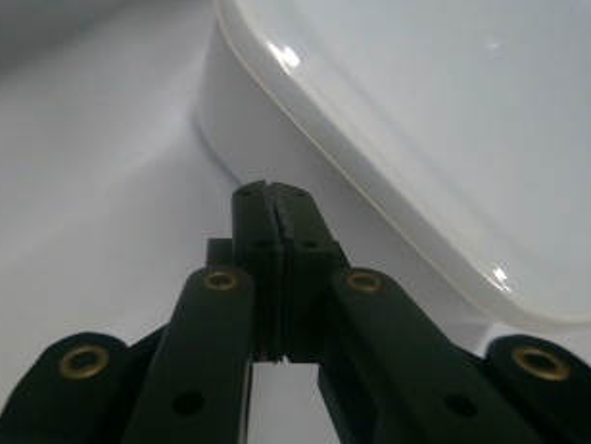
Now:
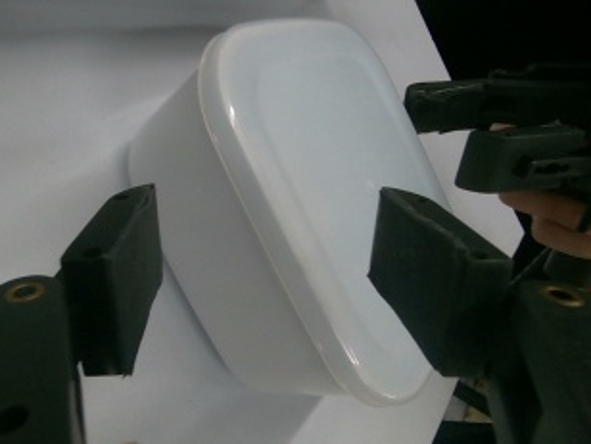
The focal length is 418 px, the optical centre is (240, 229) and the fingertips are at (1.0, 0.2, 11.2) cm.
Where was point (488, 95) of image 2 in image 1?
out of view
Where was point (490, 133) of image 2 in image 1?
out of view
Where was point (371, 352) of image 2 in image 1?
[532, 272]
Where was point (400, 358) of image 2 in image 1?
[586, 268]
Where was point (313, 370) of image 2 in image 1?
[457, 302]
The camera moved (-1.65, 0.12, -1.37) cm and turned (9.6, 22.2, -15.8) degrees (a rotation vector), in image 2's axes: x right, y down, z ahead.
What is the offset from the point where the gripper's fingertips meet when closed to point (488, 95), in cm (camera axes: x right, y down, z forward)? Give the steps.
In image 1: out of view, so can't triangulate
Estimated depth ≈ 20.1 cm
Right of the camera ≈ 12.1 cm
Down from the camera ≈ -6.5 cm
Offset = (right, down, depth) - fingertips = (12.1, -6.5, 20.1) - (1.0, 0.2, 11.2) = (11.1, -6.7, 8.9) cm
Would closing now pinch that exact spot? no
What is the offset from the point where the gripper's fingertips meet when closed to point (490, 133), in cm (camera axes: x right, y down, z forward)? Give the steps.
In image 1: out of view, so can't triangulate
Estimated depth ≈ 14.6 cm
Right of the camera = (x - centre x) · depth / focal length = (490 - 240) · 14.6 / 418 = 8.7 cm
Down from the camera = (y - centre y) · depth / focal length = (133 - 229) · 14.6 / 418 = -3.4 cm
Offset = (right, down, depth) - fingertips = (8.7, -3.4, 14.6) - (1.0, 0.2, 11.2) = (7.7, -3.6, 3.4) cm
Would closing now pinch that exact spot? no
